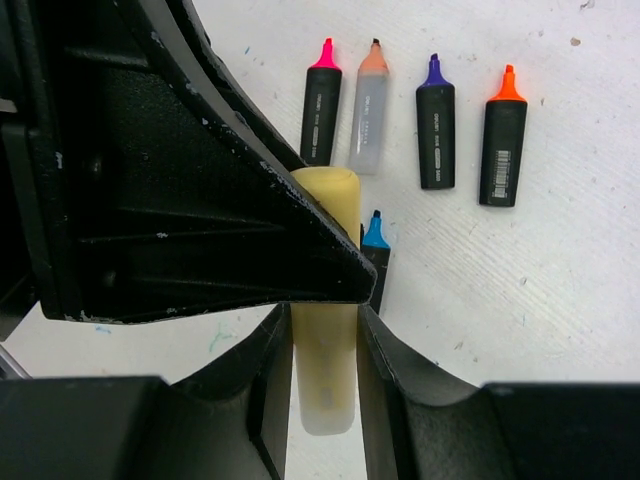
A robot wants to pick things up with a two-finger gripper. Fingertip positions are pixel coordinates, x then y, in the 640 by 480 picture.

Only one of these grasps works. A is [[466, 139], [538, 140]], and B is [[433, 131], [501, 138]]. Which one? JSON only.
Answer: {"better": "A", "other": "finger_hits_object"}

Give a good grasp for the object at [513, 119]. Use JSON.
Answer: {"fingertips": [[466, 135], [537, 140]]}

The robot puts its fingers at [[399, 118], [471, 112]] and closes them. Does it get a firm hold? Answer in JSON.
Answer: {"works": true}

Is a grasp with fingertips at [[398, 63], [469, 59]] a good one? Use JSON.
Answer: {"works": false, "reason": "off_balance"}

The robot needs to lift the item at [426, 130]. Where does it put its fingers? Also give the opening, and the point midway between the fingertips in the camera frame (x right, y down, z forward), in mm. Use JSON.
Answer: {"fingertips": [[402, 126], [468, 122]], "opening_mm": 48, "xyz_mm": [79, -90, 289]}

